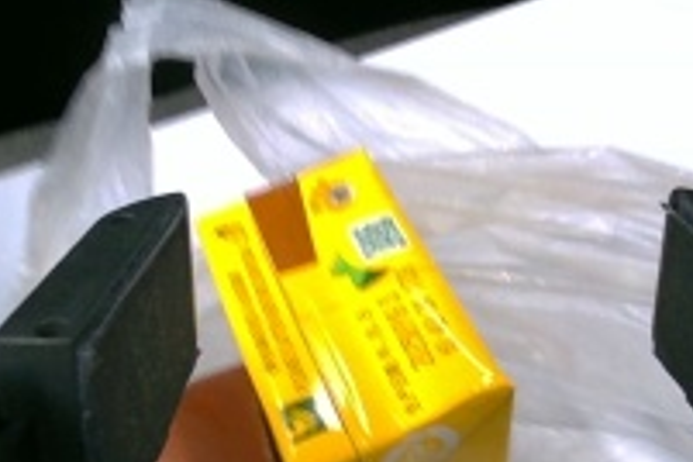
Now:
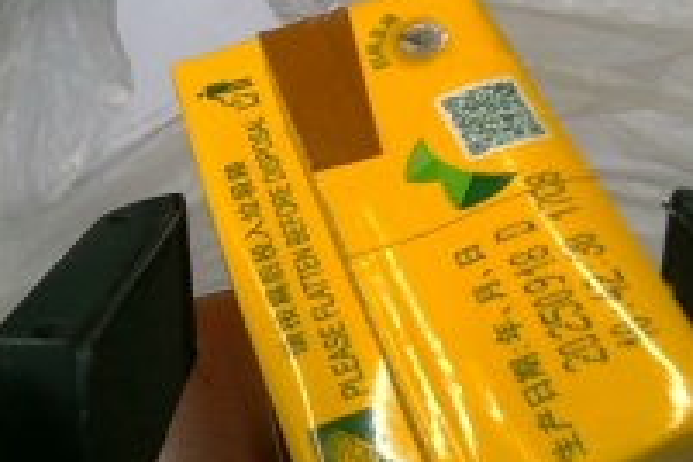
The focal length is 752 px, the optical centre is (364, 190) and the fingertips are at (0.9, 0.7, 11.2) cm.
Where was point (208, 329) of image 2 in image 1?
[225, 395]
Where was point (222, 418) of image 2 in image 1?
out of view
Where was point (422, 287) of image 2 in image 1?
[337, 333]
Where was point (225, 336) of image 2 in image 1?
[233, 398]
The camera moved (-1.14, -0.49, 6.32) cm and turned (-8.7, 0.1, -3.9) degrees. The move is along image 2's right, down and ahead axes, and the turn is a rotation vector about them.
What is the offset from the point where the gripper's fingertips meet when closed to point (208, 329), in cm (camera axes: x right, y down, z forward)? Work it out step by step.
Match in image 1: (225, 395)
Lens distortion: small
Corrected for the turn = (225, 395) rotated by (8.7, -0.1, 3.9) degrees = (218, 267)
Disparity in y = 267 - 329 = -62 px
Pixels from centre = 267 - 190 = 77 px
Depth = (focal length * move down - pixels from centre * move ahead) / disparity = (752 * (-0.49) - 77 * 6.32) / (-62) = (-368.48 - 486.64) / (-62) = -855.12 / (-62) = 13.8 cm
Right of the camera = (x - centre x) * depth / focal length = (208 - 364) * 13.8 / 752 = -2.9 cm
Down from the camera = (y - centre y) * depth / focal length = (329 - 190) * 13.8 / 752 = 2.6 cm
From the fingertips = (right, down, depth) - fingertips = (-2.9, 2.6, 13.8) - (0.9, 0.7, 11.2) = (-3.8, 1.9, 2.6) cm
Would the fingertips close on that exact spot? no
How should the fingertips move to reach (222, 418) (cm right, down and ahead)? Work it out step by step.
Match in image 1: out of view, so can't triangulate
Depth by eye ≈ 12.0 cm
Right of the camera = (x - centre x) * depth / focal length = (222 - 364) * 12.0 / 752 = -2.3 cm
Down from the camera = (y - centre y) * depth / focal length = (418 - 190) * 12.0 / 752 = 3.6 cm
From the fingertips = (right, down, depth) - fingertips = (-2.3, 3.6, 12.0) - (0.9, 0.7, 11.2) = (-3.2, 2.9, 0.8) cm
Would the fingertips close on that exact spot? no
